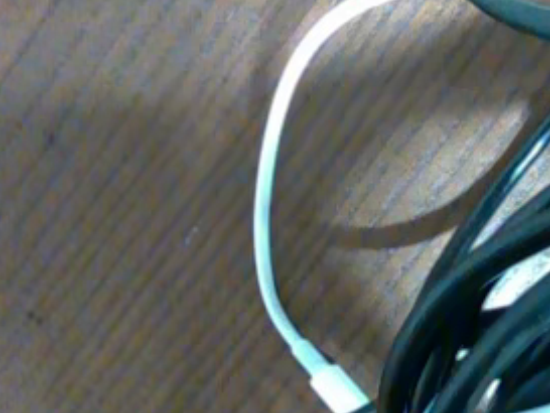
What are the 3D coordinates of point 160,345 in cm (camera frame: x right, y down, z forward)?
(-2.4, 3.0, 14.8)

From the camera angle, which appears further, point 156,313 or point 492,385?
point 156,313

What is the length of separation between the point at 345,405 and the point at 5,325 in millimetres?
76

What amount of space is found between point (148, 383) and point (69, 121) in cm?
5.8

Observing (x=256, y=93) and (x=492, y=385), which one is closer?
(x=492, y=385)

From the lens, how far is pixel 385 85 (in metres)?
0.139

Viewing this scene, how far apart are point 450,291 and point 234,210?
0.062 m

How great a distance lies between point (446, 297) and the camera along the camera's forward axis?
0.094 m

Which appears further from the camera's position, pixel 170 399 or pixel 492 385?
pixel 170 399

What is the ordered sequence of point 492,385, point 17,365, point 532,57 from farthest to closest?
point 17,365
point 532,57
point 492,385

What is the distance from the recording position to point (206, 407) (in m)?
0.146

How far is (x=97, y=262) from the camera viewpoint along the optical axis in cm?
15.0

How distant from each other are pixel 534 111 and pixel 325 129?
0.146 feet

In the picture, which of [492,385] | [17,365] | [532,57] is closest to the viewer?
[492,385]

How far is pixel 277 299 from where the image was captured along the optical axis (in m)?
0.142

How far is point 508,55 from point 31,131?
102 mm

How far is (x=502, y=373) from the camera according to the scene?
8.5cm

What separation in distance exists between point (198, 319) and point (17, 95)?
6.1cm

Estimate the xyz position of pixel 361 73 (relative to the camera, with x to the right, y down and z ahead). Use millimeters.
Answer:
(19, -28, 140)

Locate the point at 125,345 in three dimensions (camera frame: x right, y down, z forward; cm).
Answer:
(-3.1, 3.0, 14.9)

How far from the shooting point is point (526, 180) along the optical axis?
132mm

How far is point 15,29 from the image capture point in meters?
0.154

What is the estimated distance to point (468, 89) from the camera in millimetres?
135
